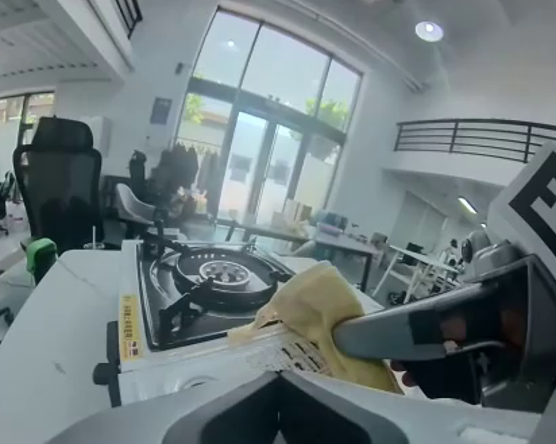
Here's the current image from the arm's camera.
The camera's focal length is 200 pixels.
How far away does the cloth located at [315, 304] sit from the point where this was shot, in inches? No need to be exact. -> 6 inches
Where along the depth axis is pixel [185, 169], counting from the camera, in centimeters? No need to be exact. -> 338 centimeters
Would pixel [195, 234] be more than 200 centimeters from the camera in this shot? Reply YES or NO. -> YES
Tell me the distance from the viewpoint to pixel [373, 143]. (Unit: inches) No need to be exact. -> 181 inches
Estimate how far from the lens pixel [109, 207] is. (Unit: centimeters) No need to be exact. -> 293 centimeters
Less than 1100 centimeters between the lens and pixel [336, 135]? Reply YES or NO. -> YES
